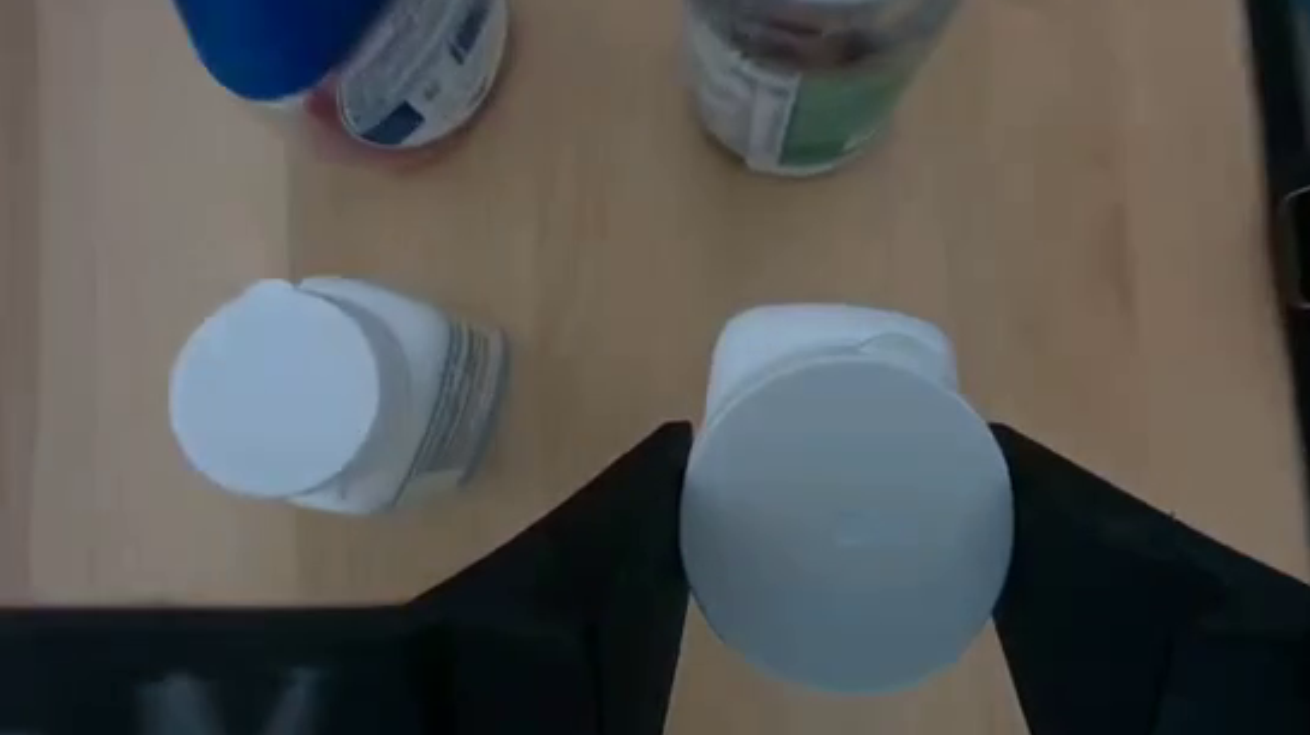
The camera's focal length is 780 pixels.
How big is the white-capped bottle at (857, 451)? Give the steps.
Physical size ≈ 5.0 cm
Endpoints: (824, 687), (877, 312)
Size in pixels = √((877 - 824)² + (687 - 312)²) = 379 px
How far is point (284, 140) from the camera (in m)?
0.28
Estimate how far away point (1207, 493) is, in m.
0.29
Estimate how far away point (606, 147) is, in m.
0.24
